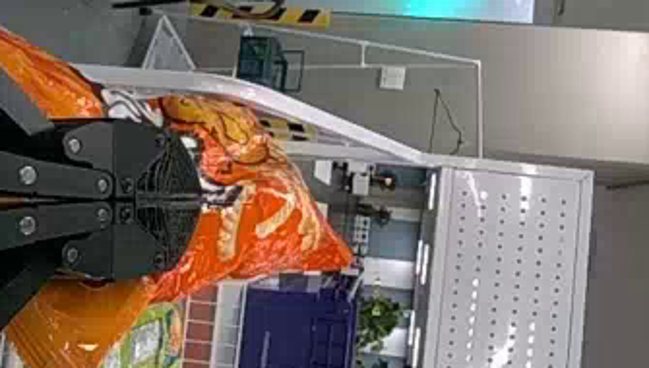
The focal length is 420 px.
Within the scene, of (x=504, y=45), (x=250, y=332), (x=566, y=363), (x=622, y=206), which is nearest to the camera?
(x=566, y=363)

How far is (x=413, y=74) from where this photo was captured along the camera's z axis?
2.173 meters

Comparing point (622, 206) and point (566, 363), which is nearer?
point (566, 363)

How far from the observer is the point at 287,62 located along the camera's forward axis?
7.248ft

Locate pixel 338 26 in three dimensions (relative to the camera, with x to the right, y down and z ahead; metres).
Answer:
(0.076, -0.869, 2.343)

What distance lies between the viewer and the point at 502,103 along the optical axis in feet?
7.048

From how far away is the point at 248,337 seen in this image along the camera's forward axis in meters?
1.187

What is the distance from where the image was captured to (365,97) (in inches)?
87.02

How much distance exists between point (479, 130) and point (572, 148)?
48.9 centimetres

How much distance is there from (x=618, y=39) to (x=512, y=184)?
7.018ft

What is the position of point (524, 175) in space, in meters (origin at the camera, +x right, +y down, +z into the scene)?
(0.256, -0.011, 0.528)

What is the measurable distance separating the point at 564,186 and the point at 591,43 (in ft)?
6.707

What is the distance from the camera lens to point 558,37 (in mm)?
2139

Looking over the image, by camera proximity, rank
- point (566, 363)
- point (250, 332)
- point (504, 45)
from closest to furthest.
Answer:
point (566, 363) → point (250, 332) → point (504, 45)

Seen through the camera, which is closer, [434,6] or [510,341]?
[510,341]

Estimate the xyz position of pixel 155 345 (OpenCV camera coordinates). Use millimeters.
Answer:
(-178, 172, 443)

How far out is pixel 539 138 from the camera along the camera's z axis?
2.094 metres

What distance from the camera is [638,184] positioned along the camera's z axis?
2416 mm

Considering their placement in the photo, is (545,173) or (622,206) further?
(622,206)

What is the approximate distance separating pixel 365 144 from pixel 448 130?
1.776 meters

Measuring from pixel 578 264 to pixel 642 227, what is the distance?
2.375m

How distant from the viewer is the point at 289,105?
0.366 m

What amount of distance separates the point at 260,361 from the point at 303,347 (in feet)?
0.441
